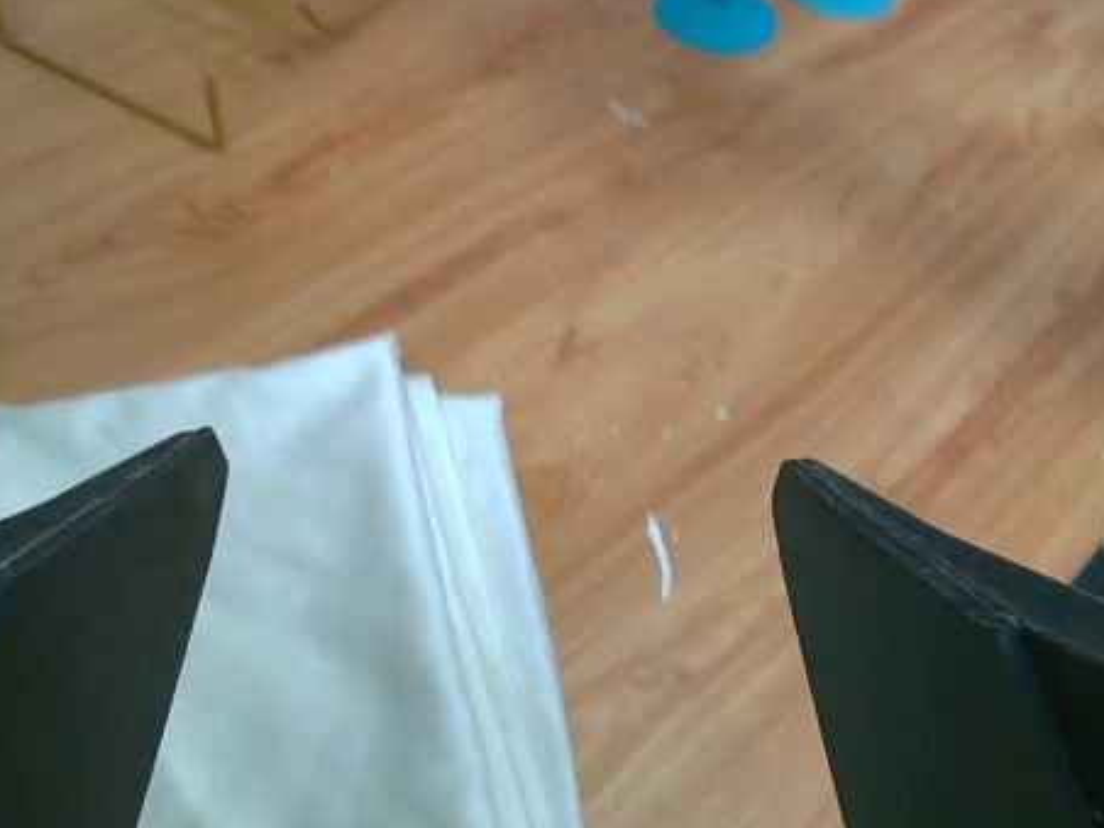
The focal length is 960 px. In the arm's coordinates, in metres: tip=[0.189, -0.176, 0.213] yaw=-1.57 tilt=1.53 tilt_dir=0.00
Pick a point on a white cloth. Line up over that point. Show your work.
White cloth: at (365, 770)
Spot straight below the gripper: (465, 766)
Gap right in the image ≈ -0.030 m
Gap up in the image ≈ -0.001 m
Image right, in the arm's axes = (cos(yaw), sin(yaw)) = (cos(-1.57), sin(-1.57)) = (0.001, -1.000)
Image up, in the arm's axes = (-sin(yaw), cos(yaw)) = (1.000, 0.001)
Move = gap right × image right + gap up × image up = -0.030 × (0.001, -1.000) + (-0.001) × (1.000, 0.001) = (-0.001, 0.030) m
New position = tip + move = (0.189, -0.176) + (-0.001, 0.030) = (0.188, -0.146) m
Length of the move = √((-0.001)² + 0.030²) = 0.030 m
Lined up already (within 0.02 m)? 0.030 ≥ 0.02, so no
